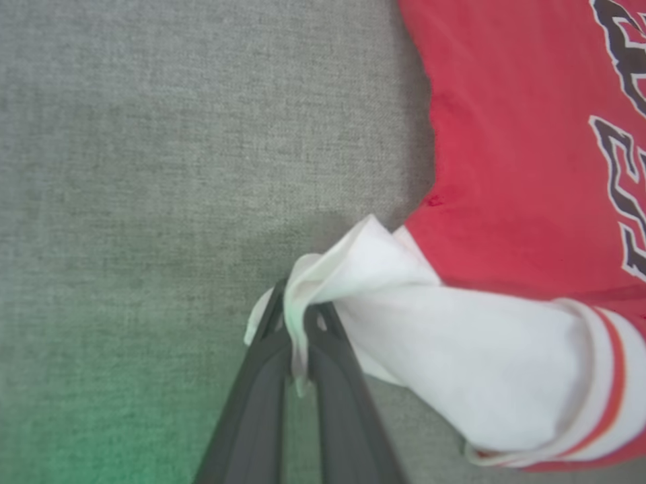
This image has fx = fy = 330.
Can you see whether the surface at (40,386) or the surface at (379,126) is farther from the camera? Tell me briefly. The surface at (379,126) is further away.
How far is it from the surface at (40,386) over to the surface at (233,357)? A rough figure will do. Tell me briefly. Just about 0.05 metres.
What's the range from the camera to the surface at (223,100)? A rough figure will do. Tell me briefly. Somewhere near 0.10 metres.
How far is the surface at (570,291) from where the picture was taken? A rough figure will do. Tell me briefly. Somewhere near 0.12 metres.
